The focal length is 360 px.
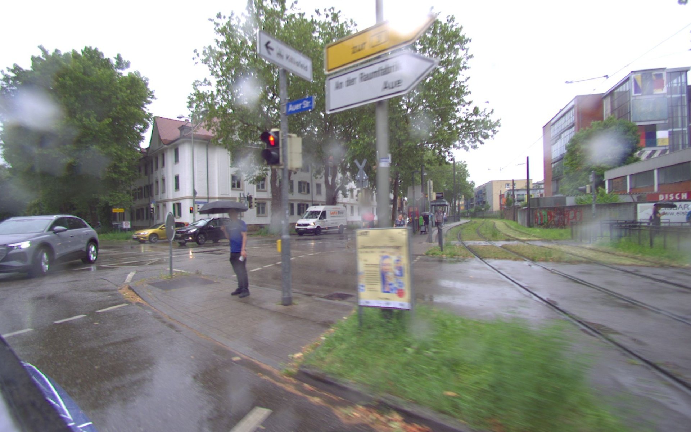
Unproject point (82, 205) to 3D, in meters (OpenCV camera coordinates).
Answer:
(-34.10, -1.18, 47.47)

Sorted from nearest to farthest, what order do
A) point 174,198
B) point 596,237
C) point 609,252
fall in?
1. point 609,252
2. point 596,237
3. point 174,198

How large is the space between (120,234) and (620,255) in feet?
127

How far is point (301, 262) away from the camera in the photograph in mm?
11128

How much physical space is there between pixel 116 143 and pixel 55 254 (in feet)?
117

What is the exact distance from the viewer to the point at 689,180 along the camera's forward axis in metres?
21.7

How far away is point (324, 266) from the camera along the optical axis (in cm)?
995

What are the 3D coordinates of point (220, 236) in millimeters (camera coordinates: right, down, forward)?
(-2266, 392, 6771)

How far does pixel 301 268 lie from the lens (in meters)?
9.97

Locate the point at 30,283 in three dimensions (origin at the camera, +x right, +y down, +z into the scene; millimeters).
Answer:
(-7116, 1543, 8260)

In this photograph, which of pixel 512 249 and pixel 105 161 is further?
pixel 105 161

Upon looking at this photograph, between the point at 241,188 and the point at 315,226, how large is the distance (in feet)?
50.5

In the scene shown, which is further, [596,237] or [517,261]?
[596,237]

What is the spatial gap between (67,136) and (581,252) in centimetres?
4211

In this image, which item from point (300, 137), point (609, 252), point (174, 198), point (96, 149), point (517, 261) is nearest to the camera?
point (300, 137)

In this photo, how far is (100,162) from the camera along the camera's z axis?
40.3m

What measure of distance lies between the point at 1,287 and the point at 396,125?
30.6ft

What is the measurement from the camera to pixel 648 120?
1661 inches

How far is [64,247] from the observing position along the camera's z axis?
34.7ft

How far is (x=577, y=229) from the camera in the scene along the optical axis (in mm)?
20692

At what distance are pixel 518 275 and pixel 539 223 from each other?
2530 centimetres

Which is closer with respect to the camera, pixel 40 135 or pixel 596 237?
pixel 596 237

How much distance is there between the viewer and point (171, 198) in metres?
41.1
